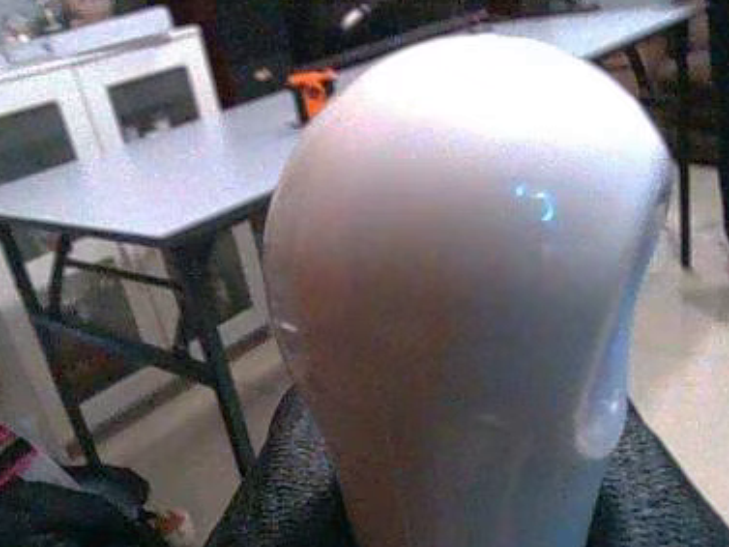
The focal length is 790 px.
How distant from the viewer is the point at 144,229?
90.8cm

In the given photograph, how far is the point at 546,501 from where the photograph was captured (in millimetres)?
55

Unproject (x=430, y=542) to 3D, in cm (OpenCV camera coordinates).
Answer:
(0.5, 2.0, 5.6)

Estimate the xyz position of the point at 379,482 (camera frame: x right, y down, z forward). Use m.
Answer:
(0.001, 0.015, 0.055)

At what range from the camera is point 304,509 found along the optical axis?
0.211ft

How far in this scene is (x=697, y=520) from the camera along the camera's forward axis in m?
0.064

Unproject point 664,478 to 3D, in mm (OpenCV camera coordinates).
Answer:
(26, 18, 67)

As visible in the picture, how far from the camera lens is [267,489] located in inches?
2.64

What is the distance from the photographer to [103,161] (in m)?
1.424

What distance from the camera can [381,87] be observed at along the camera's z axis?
2.50 inches

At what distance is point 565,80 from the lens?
0.063 meters

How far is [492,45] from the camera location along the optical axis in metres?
0.066
